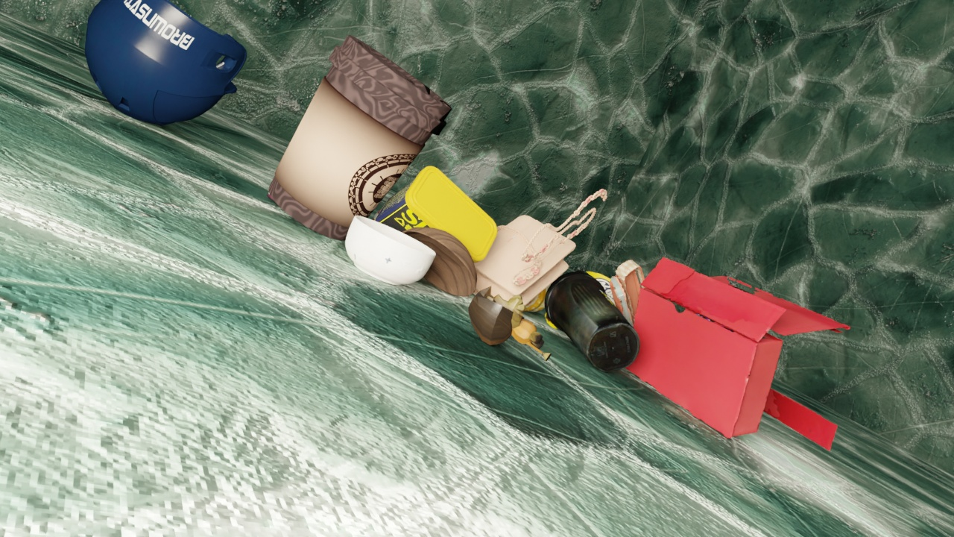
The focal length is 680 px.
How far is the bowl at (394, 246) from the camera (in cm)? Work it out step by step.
Edge pixels: (346, 235), (426, 272)
Actual size across the line of sight: about 10.3 cm
Size in pixels = sqrt((426 - 346)^2 + (272 - 235)^2) = 88 px
Distance = focal length * actual size / size in pixels = 680 * 10.3 / 88 = 79.6 cm
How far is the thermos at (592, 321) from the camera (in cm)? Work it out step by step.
Edge pixels: (554, 281), (633, 362)
Actual size across the line of sight: about 16.2 cm
Size in pixels = sqrt((633 - 554)^2 + (362 - 281)^2) = 113 px
Distance = focal length * actual size / size in pixels = 680 * 16.2 / 113 = 97.5 cm
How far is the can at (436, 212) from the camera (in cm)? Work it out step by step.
Edge pixels: (390, 200), (493, 243)
Actual size across the line of sight: about 15.3 cm
Size in pixels = sqrt((493 - 390)^2 + (243 - 200)^2) = 112 px
Distance = focal length * actual size / size in pixels = 680 * 15.3 / 112 = 92.9 cm
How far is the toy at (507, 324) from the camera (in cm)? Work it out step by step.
Edge pixels: (475, 294), (549, 357)
Actual size across the line of sight: about 10.2 cm
Size in pixels = sqrt((549 - 475)^2 + (357 - 294)^2) = 97 px
Distance = focal length * actual size / size in pixels = 680 * 10.2 / 97 = 71.5 cm
